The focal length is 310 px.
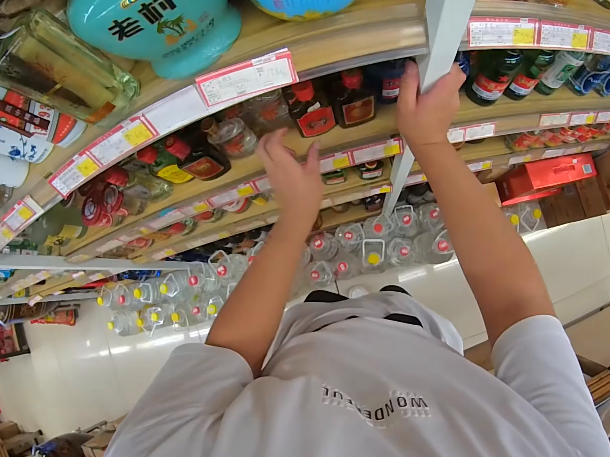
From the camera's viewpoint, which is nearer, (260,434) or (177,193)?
(260,434)

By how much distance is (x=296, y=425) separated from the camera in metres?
0.203

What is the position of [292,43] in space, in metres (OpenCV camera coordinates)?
(-0.015, -0.170, 0.249)

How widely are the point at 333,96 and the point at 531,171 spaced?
0.779 meters

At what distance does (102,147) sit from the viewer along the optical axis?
0.293 m

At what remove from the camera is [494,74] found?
1.318 feet

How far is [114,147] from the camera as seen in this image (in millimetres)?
298

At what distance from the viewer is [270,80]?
0.896 ft

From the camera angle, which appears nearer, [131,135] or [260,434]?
[260,434]

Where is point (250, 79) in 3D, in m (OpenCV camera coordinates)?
(-0.053, -0.142, 0.270)

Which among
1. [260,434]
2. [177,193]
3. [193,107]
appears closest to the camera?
[260,434]

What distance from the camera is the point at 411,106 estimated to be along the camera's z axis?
34.0cm

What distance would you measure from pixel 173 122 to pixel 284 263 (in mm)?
240

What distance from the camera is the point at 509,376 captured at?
0.241m

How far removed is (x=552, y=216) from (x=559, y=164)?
60.1 cm

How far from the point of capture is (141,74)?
11.18 inches

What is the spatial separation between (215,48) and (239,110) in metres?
0.311

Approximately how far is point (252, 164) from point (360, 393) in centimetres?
43.9

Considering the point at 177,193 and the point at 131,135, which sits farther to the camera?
the point at 177,193

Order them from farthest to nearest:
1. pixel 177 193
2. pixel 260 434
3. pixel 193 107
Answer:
pixel 177 193 → pixel 193 107 → pixel 260 434

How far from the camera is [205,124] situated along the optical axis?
452mm

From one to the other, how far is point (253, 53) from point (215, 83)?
4.5 cm

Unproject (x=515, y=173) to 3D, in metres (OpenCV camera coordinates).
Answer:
(0.773, -0.224, 0.961)
